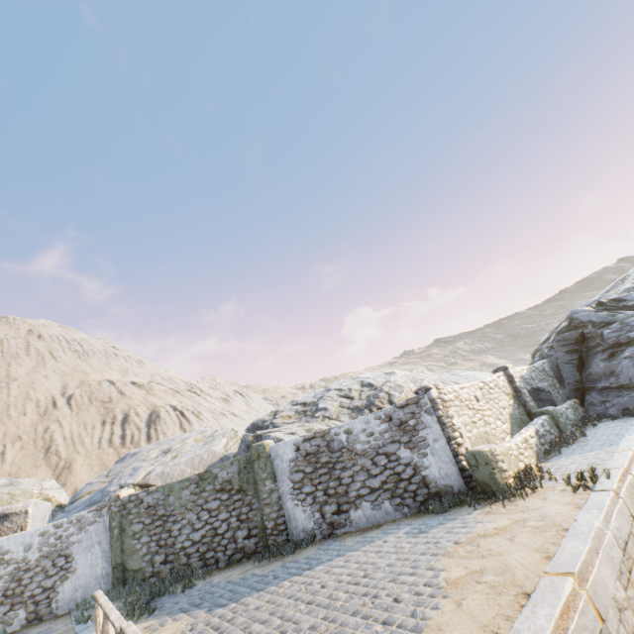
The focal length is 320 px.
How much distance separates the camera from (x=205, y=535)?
34.9ft

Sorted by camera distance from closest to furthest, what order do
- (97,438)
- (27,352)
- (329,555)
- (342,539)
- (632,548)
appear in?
(632,548)
(329,555)
(342,539)
(97,438)
(27,352)

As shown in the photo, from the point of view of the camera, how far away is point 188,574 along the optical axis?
33.6ft

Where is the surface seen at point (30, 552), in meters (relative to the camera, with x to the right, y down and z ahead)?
(-10.62, 8.71, 11.74)

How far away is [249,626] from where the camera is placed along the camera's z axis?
19.0 ft

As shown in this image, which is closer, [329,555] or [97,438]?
[329,555]

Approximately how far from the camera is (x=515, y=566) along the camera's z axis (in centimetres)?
491

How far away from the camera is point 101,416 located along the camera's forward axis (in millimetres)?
43094

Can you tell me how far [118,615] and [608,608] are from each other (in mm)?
6772

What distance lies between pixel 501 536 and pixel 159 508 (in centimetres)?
1097

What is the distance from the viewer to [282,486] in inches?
406

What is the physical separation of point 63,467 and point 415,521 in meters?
39.0

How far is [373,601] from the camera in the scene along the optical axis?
5.23m

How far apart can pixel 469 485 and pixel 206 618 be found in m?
7.08

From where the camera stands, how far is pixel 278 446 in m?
10.7

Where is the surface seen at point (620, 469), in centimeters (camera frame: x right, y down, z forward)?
(666, 333, 695)

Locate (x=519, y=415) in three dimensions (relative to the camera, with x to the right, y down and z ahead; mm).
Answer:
(8053, 3918, 12602)

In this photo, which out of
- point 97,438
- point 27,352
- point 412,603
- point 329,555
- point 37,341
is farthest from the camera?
point 37,341

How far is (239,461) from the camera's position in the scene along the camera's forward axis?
1098 cm

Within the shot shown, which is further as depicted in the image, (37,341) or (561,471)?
(37,341)

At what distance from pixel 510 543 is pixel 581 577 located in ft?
5.31

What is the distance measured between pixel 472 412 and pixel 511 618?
7420 millimetres

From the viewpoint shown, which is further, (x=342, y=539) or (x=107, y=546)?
(x=107, y=546)
